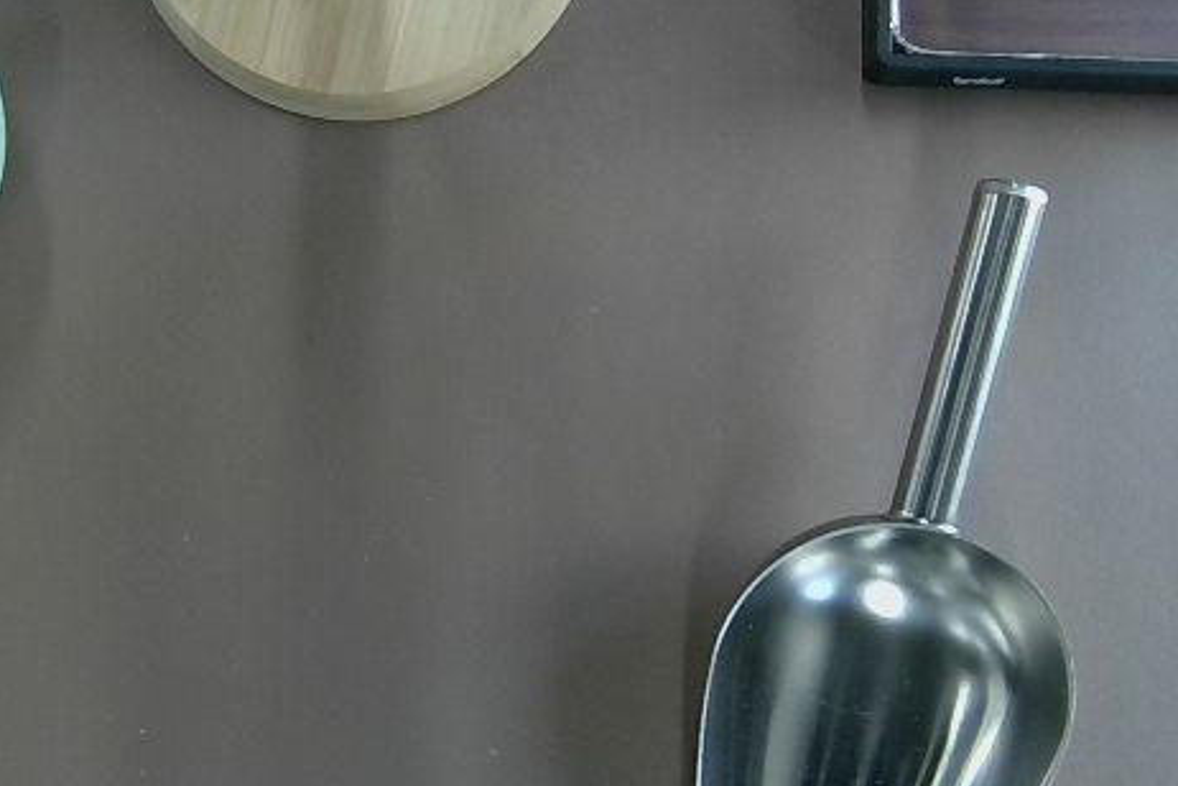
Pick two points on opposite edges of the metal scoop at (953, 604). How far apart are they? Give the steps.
True size ≈ 7.6 cm
Opposite edges: (776, 560), (1058, 630)
Size in the image = sqrt((1058 - 776)^2 + (630 - 560)^2) = 291 px
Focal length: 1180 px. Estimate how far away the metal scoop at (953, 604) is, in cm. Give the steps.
Distance = focal length * true size / size in the image = 1180 * 7.6 / 291 = 30.8 cm
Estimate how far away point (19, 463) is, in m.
0.362
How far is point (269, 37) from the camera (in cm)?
36.4
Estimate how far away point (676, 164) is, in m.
0.371
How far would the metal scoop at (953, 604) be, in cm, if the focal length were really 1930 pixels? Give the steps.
Distance = focal length * true size / size in the image = 1930 * 7.6 / 291 = 50.4 cm
